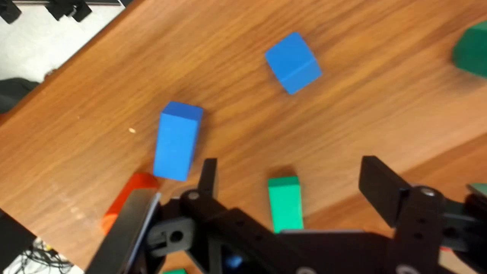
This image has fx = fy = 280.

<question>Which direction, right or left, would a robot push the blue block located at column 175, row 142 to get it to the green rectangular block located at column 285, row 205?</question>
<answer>right</answer>
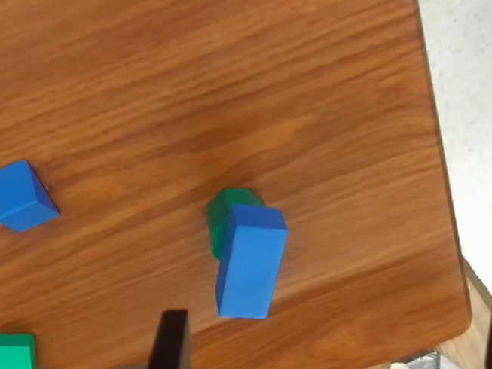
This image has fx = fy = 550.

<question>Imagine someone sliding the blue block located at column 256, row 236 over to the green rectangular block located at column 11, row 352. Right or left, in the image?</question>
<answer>left</answer>
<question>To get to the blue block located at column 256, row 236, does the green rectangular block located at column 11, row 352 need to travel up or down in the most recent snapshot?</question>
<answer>up</answer>
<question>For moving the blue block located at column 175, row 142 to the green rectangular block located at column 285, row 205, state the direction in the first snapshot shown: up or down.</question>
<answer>down</answer>
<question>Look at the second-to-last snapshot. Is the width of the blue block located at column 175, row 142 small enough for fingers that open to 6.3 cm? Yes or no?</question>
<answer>yes</answer>
